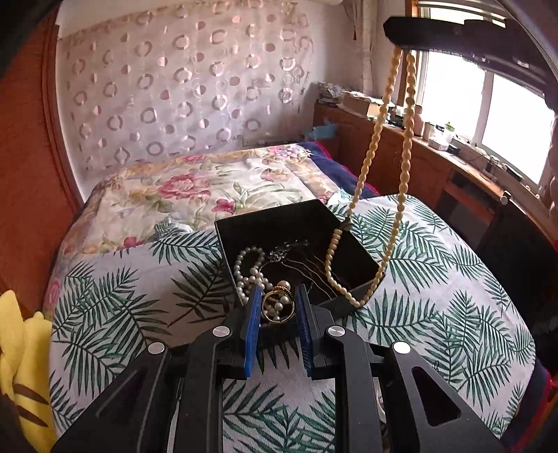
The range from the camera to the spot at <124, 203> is 78.4 centimetres.
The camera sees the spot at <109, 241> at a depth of 58.9 centimetres.
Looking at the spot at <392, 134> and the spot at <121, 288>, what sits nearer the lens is the spot at <121, 288>.
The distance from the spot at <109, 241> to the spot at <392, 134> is 168.1 centimetres.
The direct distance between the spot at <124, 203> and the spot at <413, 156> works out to 164.1 centimetres.
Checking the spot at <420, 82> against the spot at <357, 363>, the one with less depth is the spot at <357, 363>.
